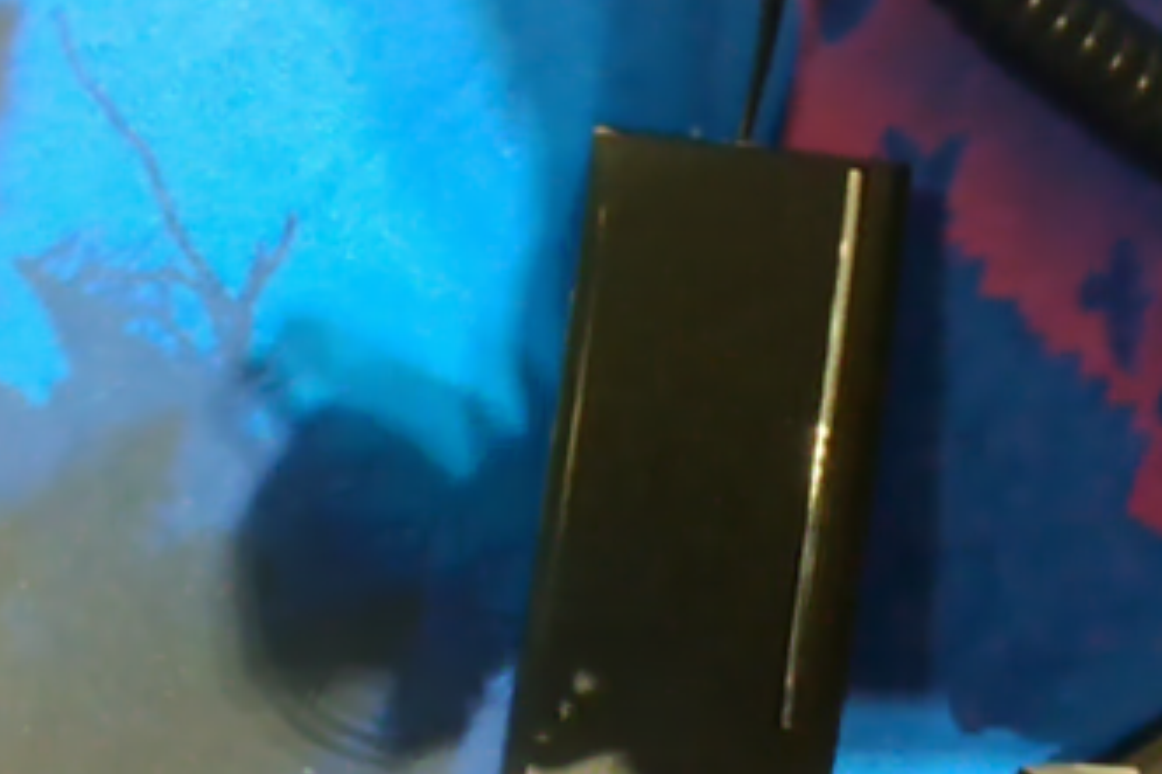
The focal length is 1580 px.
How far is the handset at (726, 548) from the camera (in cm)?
22.1
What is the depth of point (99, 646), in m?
0.256
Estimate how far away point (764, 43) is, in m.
0.227
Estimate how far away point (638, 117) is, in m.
0.239
